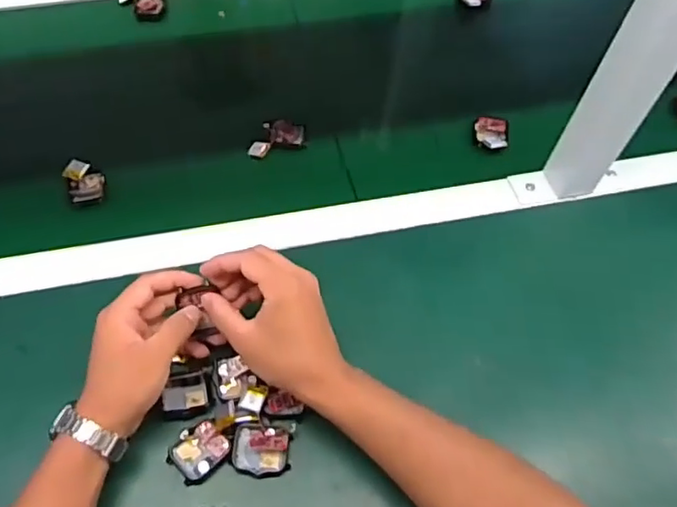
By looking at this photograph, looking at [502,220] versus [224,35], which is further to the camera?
[224,35]

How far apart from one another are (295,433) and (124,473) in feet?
0.447

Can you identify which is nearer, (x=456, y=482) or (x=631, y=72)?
(x=456, y=482)

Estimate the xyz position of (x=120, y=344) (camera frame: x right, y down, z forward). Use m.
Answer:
(-0.162, 0.067, 0.436)

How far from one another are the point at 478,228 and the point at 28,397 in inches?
17.58

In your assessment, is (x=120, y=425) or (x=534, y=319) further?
(x=534, y=319)

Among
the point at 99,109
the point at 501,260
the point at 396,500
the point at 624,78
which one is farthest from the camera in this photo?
the point at 99,109

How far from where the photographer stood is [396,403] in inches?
16.83

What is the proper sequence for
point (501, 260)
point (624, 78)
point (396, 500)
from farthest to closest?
1. point (501, 260)
2. point (624, 78)
3. point (396, 500)

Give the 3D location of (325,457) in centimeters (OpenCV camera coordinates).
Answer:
(-1.0, 16.3, 47.8)

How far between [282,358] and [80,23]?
572 millimetres

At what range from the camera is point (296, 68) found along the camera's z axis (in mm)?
834

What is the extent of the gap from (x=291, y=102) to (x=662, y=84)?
487 millimetres

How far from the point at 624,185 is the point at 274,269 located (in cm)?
41.2

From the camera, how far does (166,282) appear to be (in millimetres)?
462

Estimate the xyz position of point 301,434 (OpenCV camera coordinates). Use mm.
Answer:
(-30, 147, 484)

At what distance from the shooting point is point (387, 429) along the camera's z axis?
0.419 metres

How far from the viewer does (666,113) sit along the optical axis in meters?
0.708

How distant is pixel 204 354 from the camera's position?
48.7cm

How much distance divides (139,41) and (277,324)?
0.534 metres

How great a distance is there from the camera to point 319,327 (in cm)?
44.3

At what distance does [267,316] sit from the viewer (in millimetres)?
437

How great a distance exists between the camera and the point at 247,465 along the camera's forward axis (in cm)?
46.2
